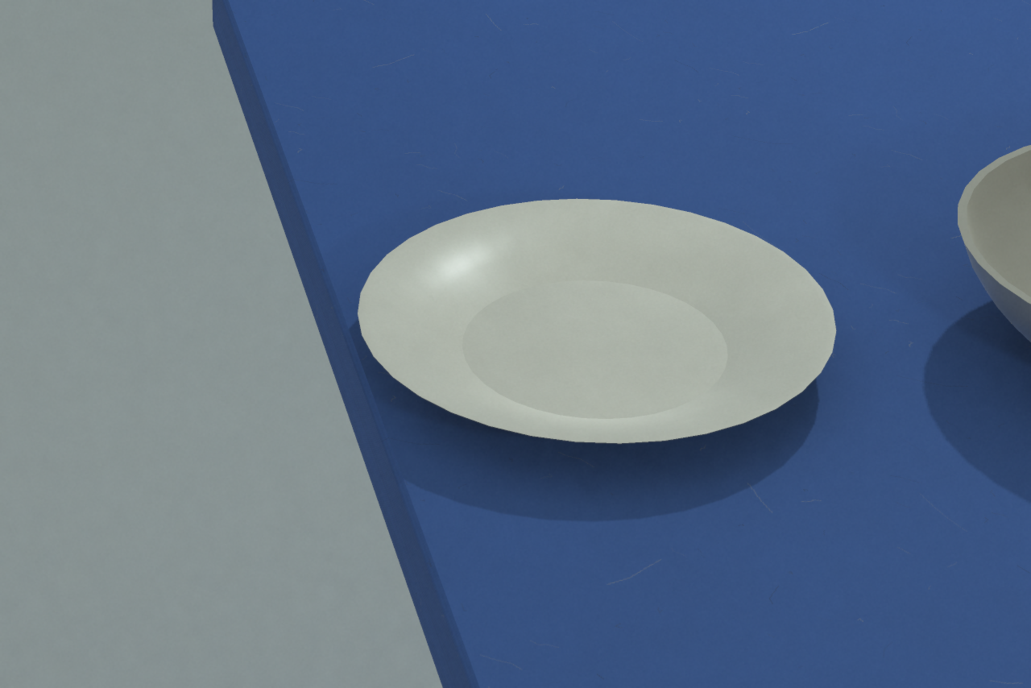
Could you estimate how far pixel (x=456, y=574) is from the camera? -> 76.6 centimetres
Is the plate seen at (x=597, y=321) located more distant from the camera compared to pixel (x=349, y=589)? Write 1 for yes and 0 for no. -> 0
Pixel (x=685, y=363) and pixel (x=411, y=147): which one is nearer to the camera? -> pixel (x=685, y=363)
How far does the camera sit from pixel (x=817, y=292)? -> 87.6 centimetres
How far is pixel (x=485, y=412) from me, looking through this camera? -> 81.2 centimetres
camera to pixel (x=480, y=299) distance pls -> 89.0 centimetres
